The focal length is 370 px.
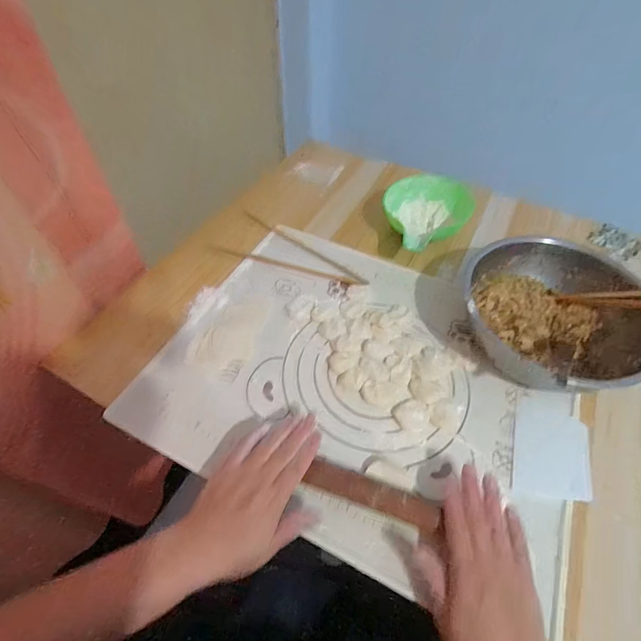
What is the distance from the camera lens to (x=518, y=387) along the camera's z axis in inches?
18.43

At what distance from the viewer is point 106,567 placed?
302 mm

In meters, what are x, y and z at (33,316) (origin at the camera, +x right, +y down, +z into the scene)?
(-0.346, -0.004, 0.448)

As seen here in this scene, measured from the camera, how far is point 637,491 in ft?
1.310

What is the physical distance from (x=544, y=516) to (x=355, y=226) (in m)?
0.498

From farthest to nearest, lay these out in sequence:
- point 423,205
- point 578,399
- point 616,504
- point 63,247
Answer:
point 423,205
point 63,247
point 578,399
point 616,504

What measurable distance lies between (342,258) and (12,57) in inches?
17.96

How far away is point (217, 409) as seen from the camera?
442mm

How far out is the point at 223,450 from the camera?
0.413 metres

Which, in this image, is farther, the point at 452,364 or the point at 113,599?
the point at 452,364

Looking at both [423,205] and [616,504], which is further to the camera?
[423,205]

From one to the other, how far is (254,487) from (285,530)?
4.7 cm

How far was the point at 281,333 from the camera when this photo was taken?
1.673ft

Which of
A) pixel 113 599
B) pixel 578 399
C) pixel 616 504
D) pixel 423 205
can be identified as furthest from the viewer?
pixel 423 205

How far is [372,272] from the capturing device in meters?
0.587

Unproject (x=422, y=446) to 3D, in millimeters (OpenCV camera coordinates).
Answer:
(115, 142, 418)

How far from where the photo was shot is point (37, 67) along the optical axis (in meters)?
0.418

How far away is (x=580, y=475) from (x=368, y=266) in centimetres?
37.9

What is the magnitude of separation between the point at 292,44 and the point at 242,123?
28.6cm

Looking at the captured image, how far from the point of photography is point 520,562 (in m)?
0.320

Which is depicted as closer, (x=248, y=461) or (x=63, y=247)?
(x=248, y=461)

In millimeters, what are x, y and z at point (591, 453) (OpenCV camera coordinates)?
(305, 149, 417)

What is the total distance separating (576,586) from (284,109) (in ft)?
4.020
